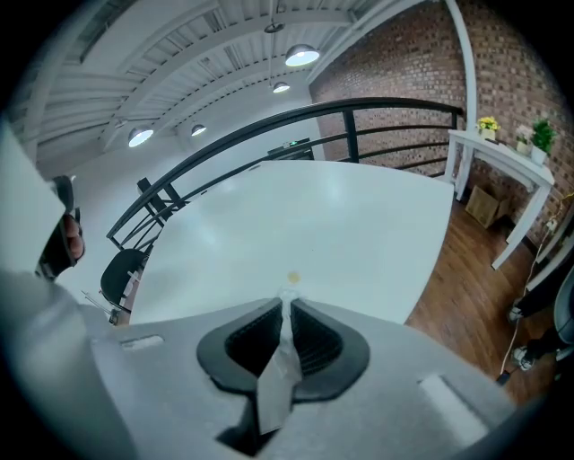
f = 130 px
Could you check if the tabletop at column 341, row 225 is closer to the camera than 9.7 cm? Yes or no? no
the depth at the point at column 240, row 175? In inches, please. about 24.0 in
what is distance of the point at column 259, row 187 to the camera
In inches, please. about 14.8 in
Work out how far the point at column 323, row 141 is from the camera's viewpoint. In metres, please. about 0.799 m
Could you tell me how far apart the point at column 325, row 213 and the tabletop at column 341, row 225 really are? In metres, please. about 0.036 m
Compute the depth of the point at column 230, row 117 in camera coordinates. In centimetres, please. about 392.6 cm
